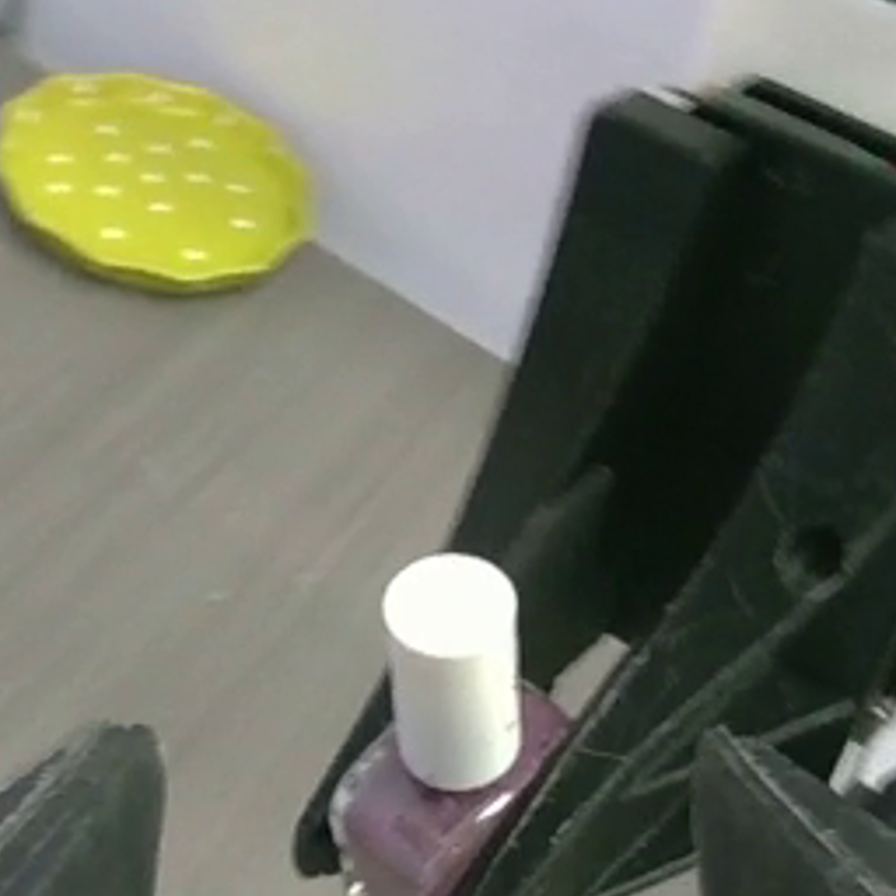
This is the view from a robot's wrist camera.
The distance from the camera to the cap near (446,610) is 17 cm.
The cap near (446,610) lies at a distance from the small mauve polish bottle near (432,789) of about 3 cm.
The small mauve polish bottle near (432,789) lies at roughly 19 cm from the camera.
